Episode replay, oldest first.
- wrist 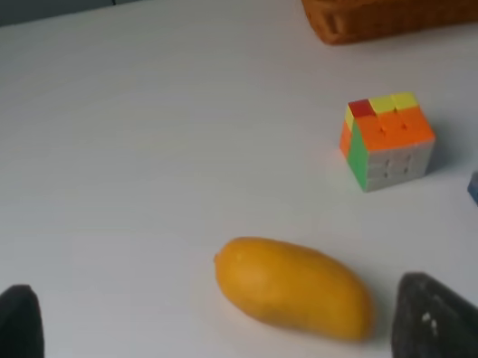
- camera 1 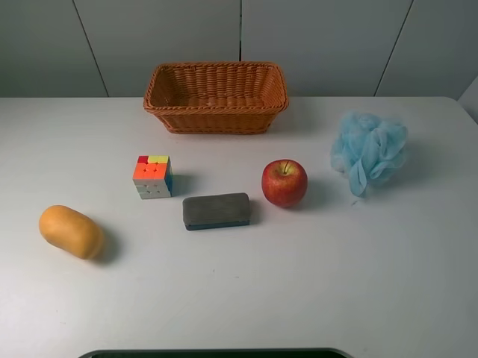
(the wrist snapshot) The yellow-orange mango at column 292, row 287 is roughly 5.7 centimeters across.
